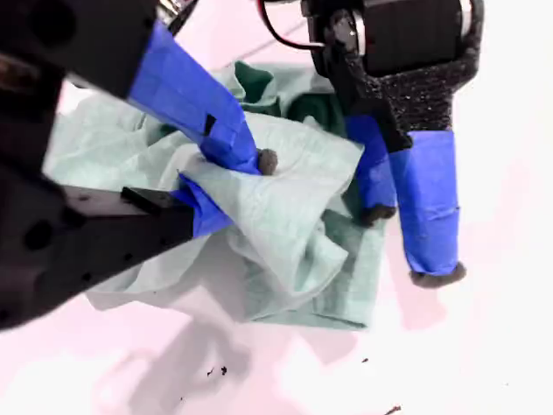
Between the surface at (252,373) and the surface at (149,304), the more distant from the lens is the surface at (149,304).
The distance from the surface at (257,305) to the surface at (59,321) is 5 inches.
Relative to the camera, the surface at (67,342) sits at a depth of 8 inches.
